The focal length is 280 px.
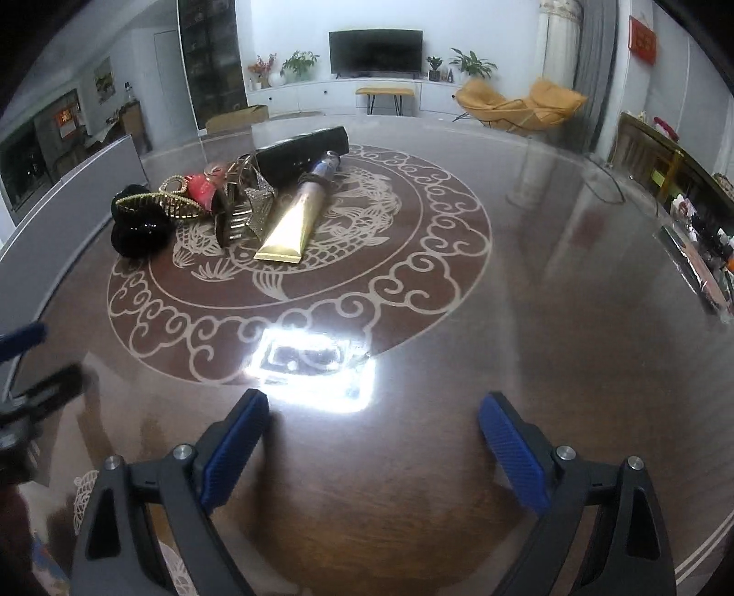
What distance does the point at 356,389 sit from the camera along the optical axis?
0.420 ft

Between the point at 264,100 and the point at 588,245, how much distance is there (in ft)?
10.38

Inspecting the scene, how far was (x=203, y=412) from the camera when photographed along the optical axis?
0.386 ft

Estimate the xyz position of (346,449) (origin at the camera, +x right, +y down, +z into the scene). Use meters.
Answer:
(-0.011, 0.056, 0.111)

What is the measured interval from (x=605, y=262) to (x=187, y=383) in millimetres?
330

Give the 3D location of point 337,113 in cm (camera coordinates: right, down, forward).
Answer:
(-32.2, -196.0, 219.6)

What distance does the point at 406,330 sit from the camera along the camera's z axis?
148 millimetres

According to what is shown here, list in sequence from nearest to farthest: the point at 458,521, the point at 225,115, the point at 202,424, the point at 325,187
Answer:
the point at 458,521, the point at 202,424, the point at 325,187, the point at 225,115

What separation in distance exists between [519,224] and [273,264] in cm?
20.2

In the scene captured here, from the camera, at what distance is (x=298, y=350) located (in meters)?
0.14

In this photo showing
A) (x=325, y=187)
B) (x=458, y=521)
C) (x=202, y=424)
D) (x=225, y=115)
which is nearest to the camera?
(x=458, y=521)

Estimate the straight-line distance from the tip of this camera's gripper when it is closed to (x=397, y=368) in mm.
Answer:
17

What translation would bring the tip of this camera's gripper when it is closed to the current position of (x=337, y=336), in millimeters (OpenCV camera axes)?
(-18, -26, 17)

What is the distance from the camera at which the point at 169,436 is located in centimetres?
10.8

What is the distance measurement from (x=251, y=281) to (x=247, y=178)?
0.09 m

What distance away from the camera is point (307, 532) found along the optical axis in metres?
0.09

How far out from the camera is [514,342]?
0.14m

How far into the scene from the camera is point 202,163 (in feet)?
1.12

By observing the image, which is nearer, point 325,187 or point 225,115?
point 325,187

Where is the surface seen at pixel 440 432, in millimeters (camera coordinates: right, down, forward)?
(30, 51, 114)

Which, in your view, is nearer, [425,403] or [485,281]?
[425,403]

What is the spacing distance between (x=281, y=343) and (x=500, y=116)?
1.93m

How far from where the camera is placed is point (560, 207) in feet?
0.79

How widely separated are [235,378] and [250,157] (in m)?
0.17

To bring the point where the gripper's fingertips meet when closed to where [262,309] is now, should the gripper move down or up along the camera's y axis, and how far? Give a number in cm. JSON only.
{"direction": "up", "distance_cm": 4.1}

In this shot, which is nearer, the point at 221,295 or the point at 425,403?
the point at 425,403

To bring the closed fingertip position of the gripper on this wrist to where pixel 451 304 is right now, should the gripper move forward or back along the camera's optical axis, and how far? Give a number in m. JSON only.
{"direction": "forward", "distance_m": 0.029}
